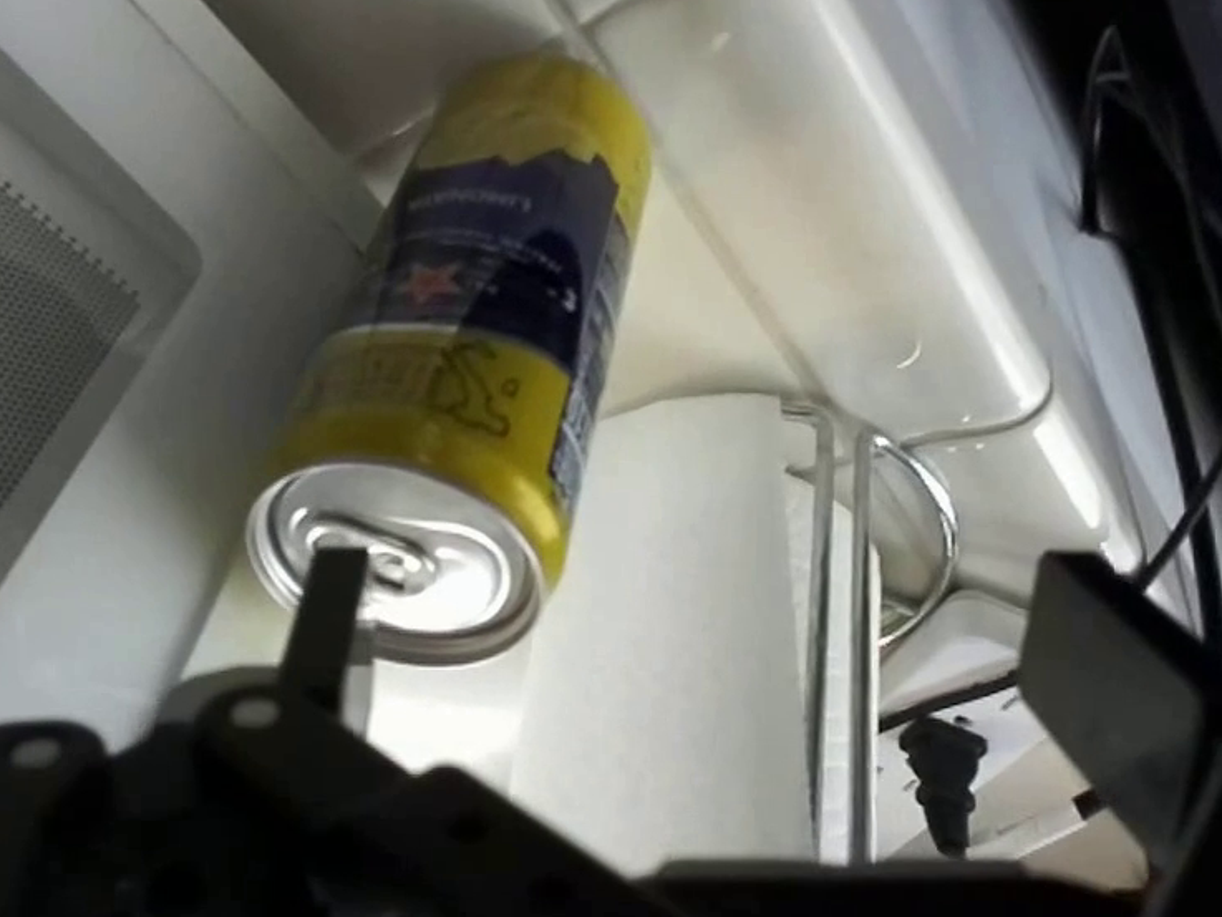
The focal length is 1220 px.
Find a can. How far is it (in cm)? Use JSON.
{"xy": [486, 257], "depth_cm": 22.6}
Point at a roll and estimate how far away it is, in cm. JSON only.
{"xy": [674, 647], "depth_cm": 29.4}
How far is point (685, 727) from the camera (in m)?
0.276
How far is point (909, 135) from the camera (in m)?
0.288
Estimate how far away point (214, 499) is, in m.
0.237
